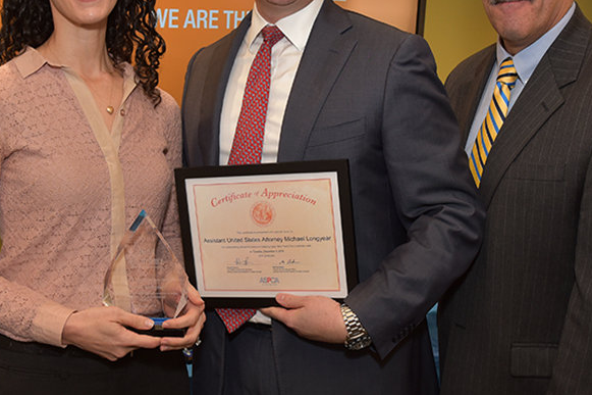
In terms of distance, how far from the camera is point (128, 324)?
1.33 m

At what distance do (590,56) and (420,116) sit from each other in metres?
0.39

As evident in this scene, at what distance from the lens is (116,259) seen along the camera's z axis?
4.61ft

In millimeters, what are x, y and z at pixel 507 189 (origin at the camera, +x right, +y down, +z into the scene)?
(408, -16, 1455)

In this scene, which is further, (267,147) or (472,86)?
(472,86)

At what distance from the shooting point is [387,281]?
1.35 meters

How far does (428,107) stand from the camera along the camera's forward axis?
139 centimetres

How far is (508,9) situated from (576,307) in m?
0.62

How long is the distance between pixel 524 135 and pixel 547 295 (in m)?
0.31

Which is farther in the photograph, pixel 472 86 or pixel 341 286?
pixel 472 86

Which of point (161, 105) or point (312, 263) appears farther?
point (161, 105)

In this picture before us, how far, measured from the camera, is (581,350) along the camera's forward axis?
1.37 metres

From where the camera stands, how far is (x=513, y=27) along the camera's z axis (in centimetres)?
157

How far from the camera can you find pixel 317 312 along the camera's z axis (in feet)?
4.43

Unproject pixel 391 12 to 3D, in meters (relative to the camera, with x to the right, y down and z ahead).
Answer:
(0.44, -0.84, 3.41)

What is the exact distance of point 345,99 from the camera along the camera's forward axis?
4.58 feet

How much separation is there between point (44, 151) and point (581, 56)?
1.06m

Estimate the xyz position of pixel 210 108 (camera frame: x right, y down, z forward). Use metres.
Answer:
(-0.18, -0.18, 1.56)

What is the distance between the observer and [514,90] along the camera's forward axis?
5.27 feet

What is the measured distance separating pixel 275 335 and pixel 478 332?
0.41 meters

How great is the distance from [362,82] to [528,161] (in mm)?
355
